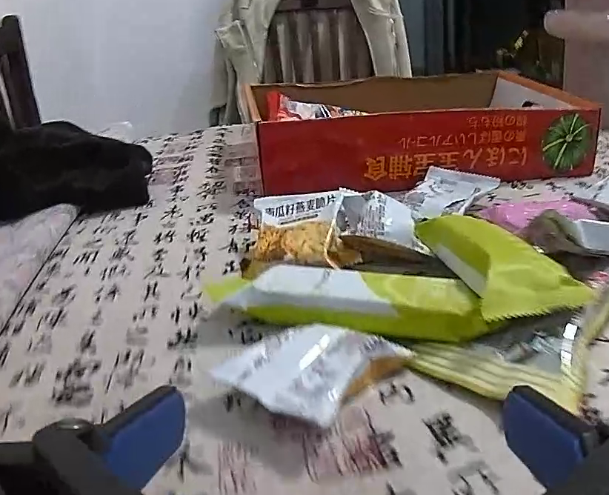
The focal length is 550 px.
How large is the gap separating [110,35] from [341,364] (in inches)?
70.59

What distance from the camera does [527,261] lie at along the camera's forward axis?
252mm

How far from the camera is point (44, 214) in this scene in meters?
0.435

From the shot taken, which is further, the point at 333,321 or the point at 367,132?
the point at 367,132

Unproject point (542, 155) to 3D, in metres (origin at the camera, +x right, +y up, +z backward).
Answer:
(0.218, 0.086, -0.473)

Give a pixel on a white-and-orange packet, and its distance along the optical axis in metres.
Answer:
[311,369], 0.230 metres

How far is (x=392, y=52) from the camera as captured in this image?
4.590 feet

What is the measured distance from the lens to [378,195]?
36.0 centimetres

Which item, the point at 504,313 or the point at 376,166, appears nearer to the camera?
the point at 504,313

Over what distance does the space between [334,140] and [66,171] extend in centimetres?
25.8

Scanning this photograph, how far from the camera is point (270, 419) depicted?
0.753 ft

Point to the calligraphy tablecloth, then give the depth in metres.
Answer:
(118,284), 0.352 metres

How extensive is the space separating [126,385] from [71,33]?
1.631 metres

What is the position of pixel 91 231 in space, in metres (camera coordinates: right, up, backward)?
(-0.178, 0.014, -0.440)

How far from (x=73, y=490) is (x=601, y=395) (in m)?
0.227

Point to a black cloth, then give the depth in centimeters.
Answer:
(15,165), 46.7 centimeters

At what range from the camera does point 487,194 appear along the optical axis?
45.3 cm

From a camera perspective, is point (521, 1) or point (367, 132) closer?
point (367, 132)

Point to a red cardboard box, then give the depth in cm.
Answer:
(422, 143), 45.3 cm

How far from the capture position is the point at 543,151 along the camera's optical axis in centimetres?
47.2

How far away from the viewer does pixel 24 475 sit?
0.082 metres
